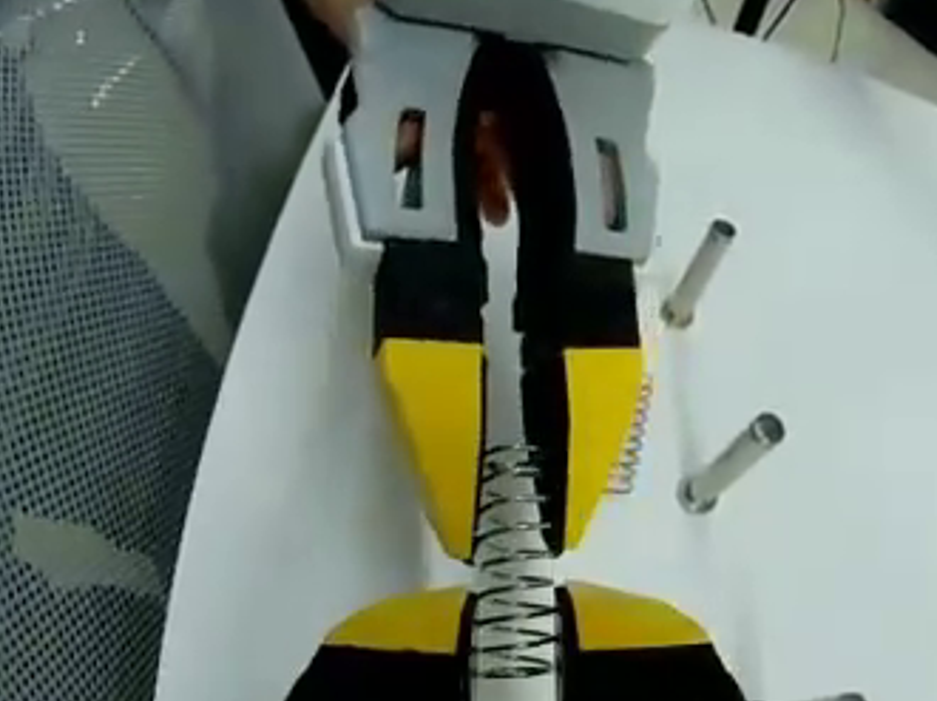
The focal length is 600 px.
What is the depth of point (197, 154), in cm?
25.5
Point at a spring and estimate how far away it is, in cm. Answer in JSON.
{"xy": [518, 614], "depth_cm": 11.9}
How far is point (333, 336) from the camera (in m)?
0.24
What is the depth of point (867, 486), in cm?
23.0
